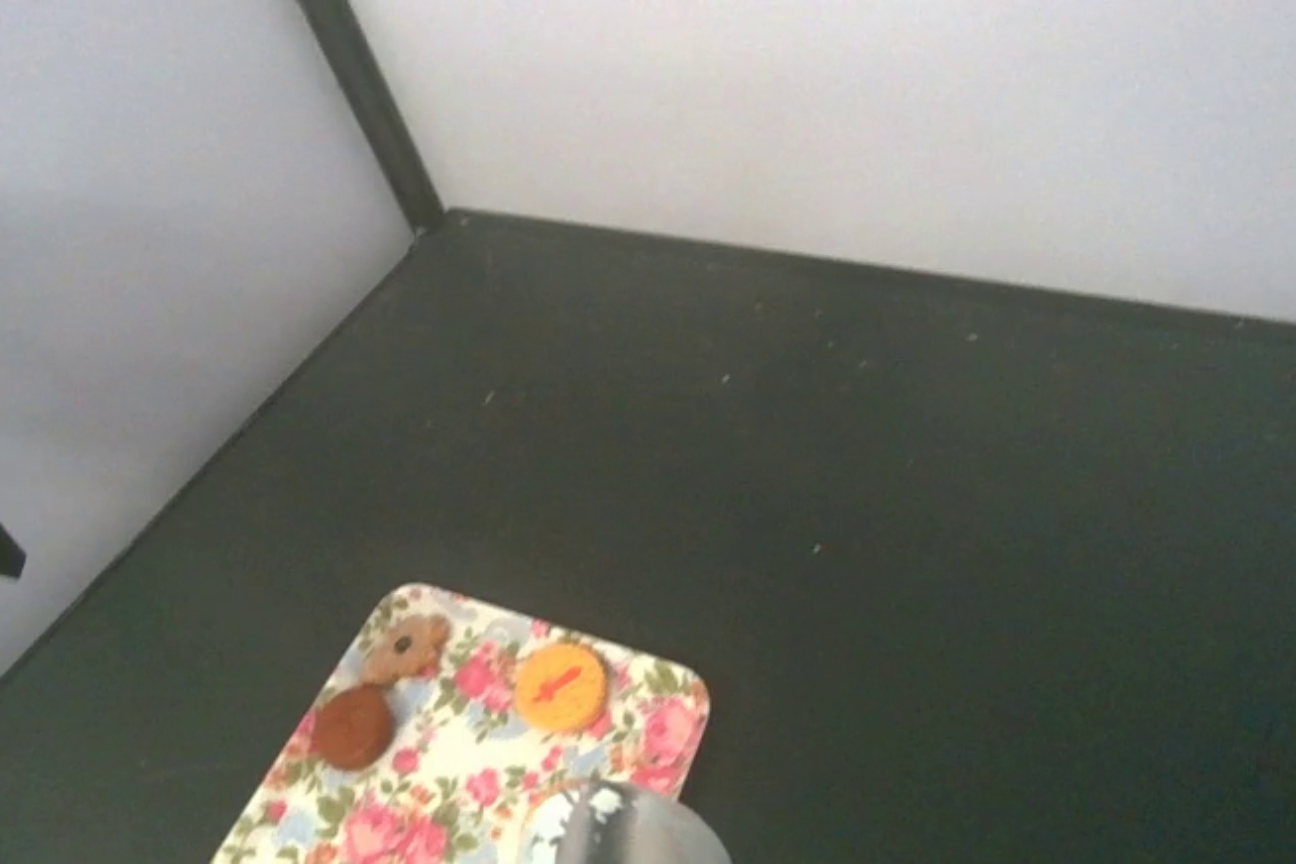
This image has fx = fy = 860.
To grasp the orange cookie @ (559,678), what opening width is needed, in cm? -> 4.9
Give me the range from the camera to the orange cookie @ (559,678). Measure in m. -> 0.446
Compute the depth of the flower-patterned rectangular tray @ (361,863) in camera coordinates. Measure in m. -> 0.428
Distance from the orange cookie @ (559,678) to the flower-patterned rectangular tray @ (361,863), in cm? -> 13.4
